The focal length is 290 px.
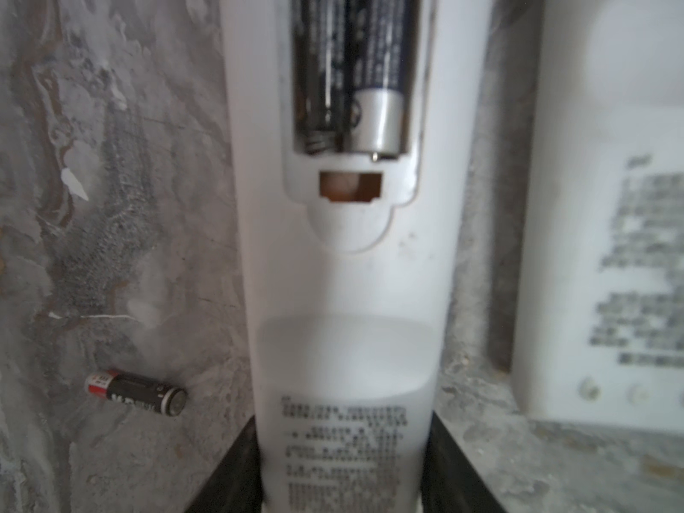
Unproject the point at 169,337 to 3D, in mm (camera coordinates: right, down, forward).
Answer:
(-68, 30, 113)

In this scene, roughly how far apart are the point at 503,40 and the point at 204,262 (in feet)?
0.34

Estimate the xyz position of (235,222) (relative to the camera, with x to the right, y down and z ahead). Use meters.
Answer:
(-0.034, -0.010, 0.093)

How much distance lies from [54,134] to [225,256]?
0.242 feet

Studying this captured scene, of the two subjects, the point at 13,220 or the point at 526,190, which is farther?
the point at 13,220

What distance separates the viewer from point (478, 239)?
0.251 feet

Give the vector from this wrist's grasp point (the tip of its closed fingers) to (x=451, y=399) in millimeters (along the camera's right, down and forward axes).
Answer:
(36, -11, -2)

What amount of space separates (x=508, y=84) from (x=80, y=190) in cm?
14.0

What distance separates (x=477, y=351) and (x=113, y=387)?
0.14m

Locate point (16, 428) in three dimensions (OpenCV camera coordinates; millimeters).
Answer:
(-189, 93, 162)

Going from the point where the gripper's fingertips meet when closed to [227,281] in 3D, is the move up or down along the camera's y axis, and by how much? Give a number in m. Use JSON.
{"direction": "up", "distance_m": 0.045}

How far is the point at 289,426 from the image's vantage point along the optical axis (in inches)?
2.69

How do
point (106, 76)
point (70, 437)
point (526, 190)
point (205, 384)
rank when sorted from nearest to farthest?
point (526, 190), point (106, 76), point (205, 384), point (70, 437)

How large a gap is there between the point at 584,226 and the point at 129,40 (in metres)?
0.13

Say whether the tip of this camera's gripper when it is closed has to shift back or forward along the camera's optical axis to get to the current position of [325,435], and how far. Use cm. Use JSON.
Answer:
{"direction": "back", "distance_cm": 2.5}

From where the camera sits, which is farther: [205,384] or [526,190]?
[205,384]

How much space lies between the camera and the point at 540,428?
86mm

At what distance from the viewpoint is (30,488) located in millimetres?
178

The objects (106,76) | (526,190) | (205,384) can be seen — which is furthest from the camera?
(205,384)

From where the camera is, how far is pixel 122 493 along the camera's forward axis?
15.3cm

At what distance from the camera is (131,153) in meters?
0.10

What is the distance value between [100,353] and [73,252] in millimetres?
44

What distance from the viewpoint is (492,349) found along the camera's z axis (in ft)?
0.27

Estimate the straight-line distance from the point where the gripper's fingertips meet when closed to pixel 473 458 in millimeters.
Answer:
46

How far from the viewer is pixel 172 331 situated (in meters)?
0.11

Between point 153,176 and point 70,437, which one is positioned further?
point 70,437

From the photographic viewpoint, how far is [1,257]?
0.12 m
